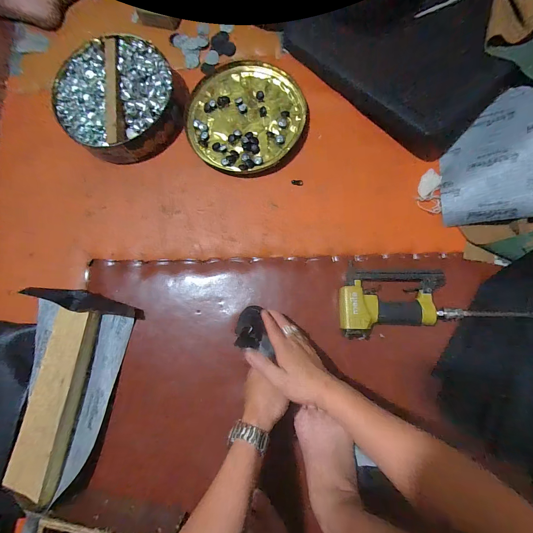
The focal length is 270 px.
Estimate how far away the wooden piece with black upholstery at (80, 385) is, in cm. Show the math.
Edge pixels: (89, 292), (13, 493)
Actual span ≈ 40.5 cm
Span in the image = √((89 − 13)² + (493 − 292)²) = 215 px
Distance from the camera = focal length × actual span / span in the image = 270 × 40.5 / 215 = 50.9 cm
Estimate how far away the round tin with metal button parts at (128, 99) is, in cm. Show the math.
Edge pixels: (51, 97), (189, 97)
Actual span ≈ 30.5 cm
Span in the image = 189 − 51 = 138 px
Distance from the camera = focal length × actual span / span in the image = 270 × 30.5 / 138 = 59.7 cm
